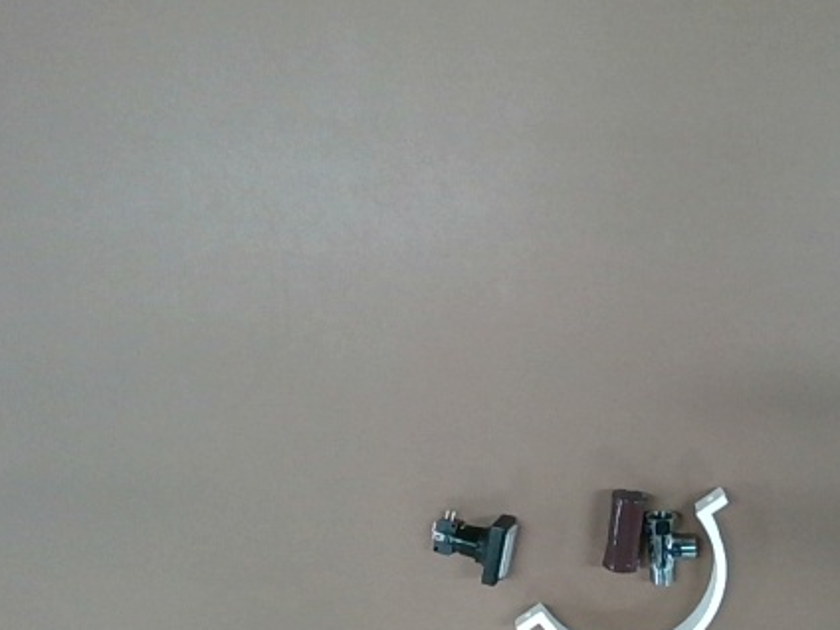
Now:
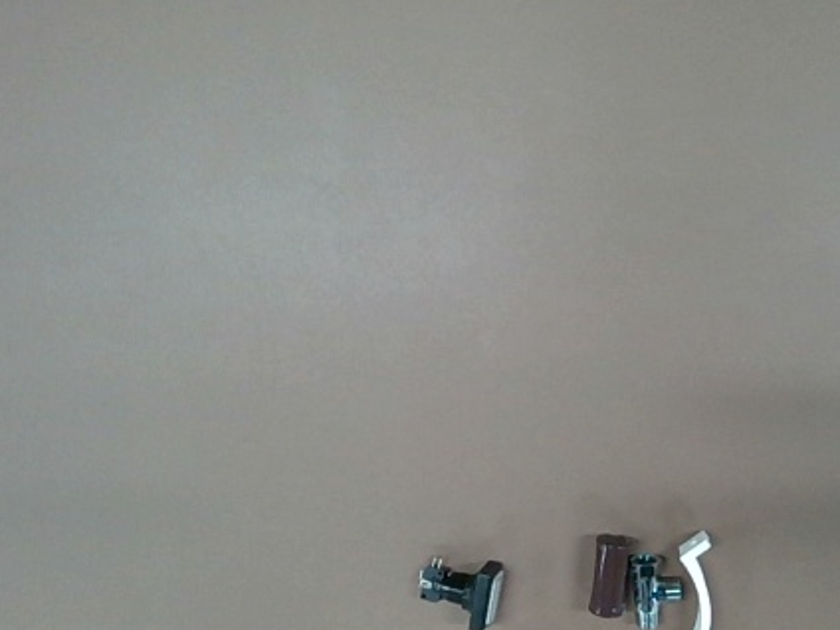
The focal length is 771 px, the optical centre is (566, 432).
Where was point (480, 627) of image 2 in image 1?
[493, 580]
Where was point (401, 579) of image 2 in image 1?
[413, 533]
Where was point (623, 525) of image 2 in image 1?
[638, 481]
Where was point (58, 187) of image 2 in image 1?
[69, 125]
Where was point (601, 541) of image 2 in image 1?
[616, 496]
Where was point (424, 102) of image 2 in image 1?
[444, 41]
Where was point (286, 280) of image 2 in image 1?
[300, 224]
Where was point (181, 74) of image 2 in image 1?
[195, 9]
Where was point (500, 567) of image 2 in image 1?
[513, 521]
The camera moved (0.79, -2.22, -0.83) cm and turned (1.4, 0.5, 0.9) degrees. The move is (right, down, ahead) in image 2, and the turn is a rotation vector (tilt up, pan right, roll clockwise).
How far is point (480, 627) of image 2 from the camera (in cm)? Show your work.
Same point in image 1: (493, 580)
Lens distortion: small
Corrected for the turn = (493, 580) rotated by (-1.4, -0.5, -0.9) degrees = (488, 601)
Disparity in y = 601 − 627 = -26 px
Pixels from centre = 601 − 432 = 169 px
Depth = (focal length × move down − pixels from centre × move ahead) / disparity = (771 × (-2.22) − 169 × (-0.83)) / (-26) = (-1711.62 − (-140.27)) / (-26) = -1571.35 / (-26) = 60.4 cm
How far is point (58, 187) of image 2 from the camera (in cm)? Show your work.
Same point in image 1: (69, 125)
Lens distortion: small
Corrected for the turn = (69, 125) rotated by (-1.4, -0.5, -0.9) degrees = (59, 153)
Disparity in y = 153 − 187 = -34 px
Pixels from centre = 153 − 432 = -279 px
Depth = (focal length × move down − pixels from centre × move ahead) / disparity = (771 × (-2.22) − (-279) × (-0.83)) / (-34) = (-1711.62 − 231.57) / (-34) = -1943.19 / (-34) = 57.2 cm
